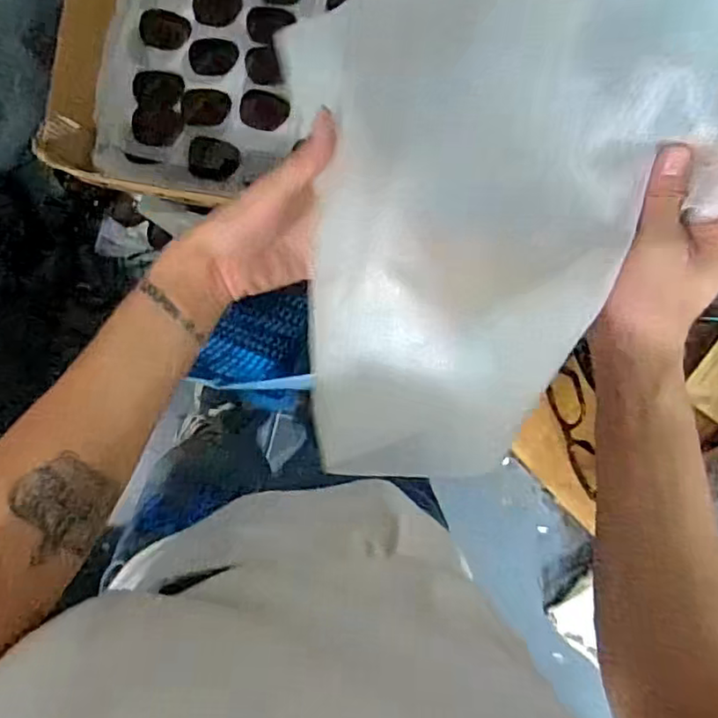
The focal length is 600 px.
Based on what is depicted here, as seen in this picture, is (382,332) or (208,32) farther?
(208,32)

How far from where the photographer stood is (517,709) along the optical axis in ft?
0.98

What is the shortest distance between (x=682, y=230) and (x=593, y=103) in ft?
0.29

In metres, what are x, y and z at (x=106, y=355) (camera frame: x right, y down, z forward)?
(-0.150, -0.003, 0.351)

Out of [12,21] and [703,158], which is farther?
[12,21]

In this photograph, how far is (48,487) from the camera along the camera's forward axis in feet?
1.07

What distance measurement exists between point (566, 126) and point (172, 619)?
1.110 ft

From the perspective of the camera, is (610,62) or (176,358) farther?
(176,358)

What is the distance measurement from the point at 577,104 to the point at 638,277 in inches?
4.01

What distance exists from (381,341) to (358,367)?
1.9 cm

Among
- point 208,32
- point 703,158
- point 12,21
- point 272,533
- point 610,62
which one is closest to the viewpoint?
point 610,62

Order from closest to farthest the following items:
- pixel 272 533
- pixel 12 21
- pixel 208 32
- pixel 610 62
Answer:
pixel 610 62 → pixel 272 533 → pixel 208 32 → pixel 12 21

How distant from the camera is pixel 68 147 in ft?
1.59

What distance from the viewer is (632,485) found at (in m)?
0.36

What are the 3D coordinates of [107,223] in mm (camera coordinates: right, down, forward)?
(-410, -222, 932)

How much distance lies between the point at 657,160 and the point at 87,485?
1.210 ft

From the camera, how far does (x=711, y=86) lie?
0.30 meters

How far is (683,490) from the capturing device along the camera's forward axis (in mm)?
350

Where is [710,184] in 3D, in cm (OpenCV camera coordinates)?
(19.0, -9.7, 32.5)

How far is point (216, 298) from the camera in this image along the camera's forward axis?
380mm

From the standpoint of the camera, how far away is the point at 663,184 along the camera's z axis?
1.095ft

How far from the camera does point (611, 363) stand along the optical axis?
1.184ft

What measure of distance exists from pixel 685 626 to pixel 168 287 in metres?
0.34
